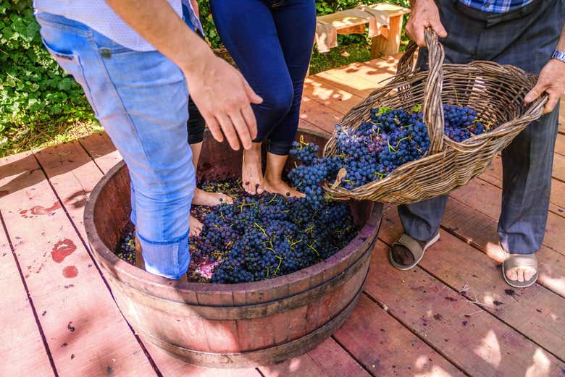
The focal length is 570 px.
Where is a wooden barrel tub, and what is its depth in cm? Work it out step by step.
Location: (229, 305)
Opposite edges: (97, 260), (351, 307)
Size in pixels = sqrt((351 - 97)^2 + (307 - 260)^2) = 258 px
True size ≈ 89.4 cm
Depth = focal length * true size / size in pixels = 570 * 89.4 / 258 = 197.5 cm
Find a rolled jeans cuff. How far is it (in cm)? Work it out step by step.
Location: (166, 257)
Opposite edges: (141, 252), (190, 260)
Size in pixels = sqrt((190 - 141)^2 + (260 - 252)^2) = 50 px
True size ≈ 16.2 cm
Depth = focal length * true size / size in pixels = 570 * 16.2 / 50 = 184.7 cm
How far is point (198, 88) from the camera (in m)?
1.468
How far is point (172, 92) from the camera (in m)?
1.592
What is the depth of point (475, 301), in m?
2.332
